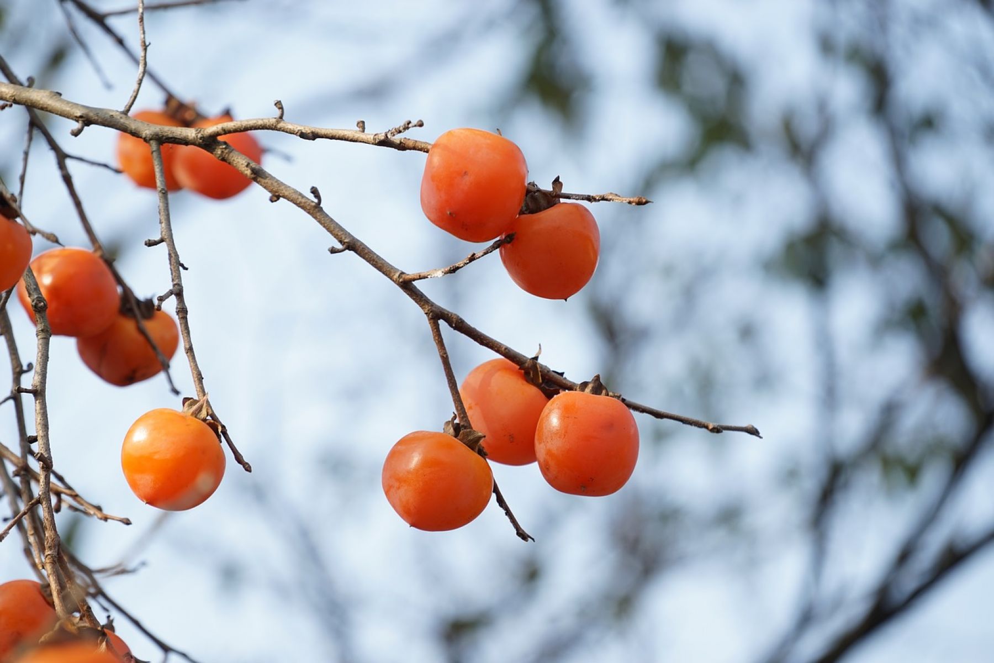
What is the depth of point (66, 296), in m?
2.691
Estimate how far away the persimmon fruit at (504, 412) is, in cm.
254.8
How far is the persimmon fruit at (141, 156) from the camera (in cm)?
287.9
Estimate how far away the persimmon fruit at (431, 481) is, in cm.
249.0
